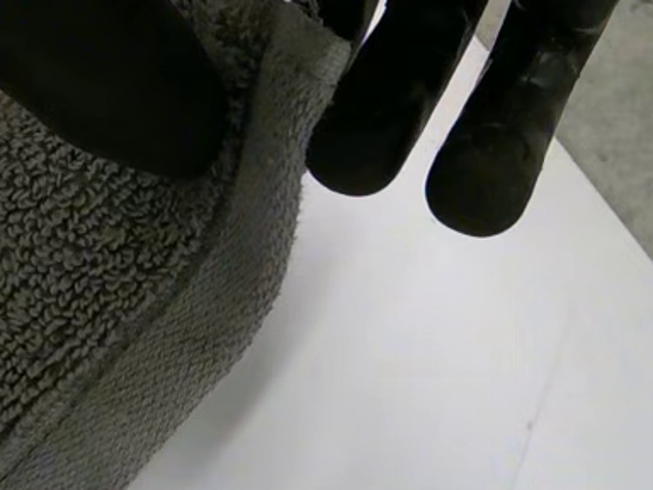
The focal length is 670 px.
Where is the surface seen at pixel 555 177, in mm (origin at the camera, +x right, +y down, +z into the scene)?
(168, -50, 513)

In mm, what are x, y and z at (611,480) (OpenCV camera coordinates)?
(143, 119, 353)

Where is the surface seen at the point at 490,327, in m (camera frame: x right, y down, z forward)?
(0.080, 0.041, 0.340)

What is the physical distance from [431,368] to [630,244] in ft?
1.098

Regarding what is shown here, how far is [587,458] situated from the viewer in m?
0.346

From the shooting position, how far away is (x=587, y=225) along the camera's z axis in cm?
50.9

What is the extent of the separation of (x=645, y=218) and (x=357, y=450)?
42.2 centimetres

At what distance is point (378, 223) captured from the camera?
316 millimetres

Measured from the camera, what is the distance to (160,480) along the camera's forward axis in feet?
0.596

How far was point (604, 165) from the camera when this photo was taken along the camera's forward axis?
1.849 feet

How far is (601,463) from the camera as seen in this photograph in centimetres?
35.4

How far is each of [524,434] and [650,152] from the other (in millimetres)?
323

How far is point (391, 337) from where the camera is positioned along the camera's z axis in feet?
0.925

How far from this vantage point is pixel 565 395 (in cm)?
36.1

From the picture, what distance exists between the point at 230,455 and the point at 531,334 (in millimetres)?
216

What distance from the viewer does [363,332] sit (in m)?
0.271

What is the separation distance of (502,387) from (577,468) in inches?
2.31
